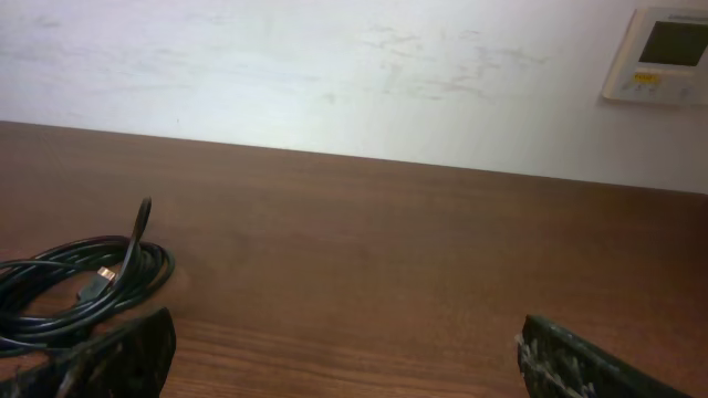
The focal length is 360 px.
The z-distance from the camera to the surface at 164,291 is 329 mm.
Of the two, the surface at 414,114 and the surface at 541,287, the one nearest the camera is the surface at 541,287.
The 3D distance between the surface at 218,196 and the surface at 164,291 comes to 178 mm.
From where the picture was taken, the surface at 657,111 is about 565 mm away.
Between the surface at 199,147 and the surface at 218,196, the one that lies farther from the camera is the surface at 199,147.
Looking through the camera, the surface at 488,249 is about 427 mm away.
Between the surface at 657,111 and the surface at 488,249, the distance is 405 mm.
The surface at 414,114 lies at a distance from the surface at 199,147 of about 371 mm.
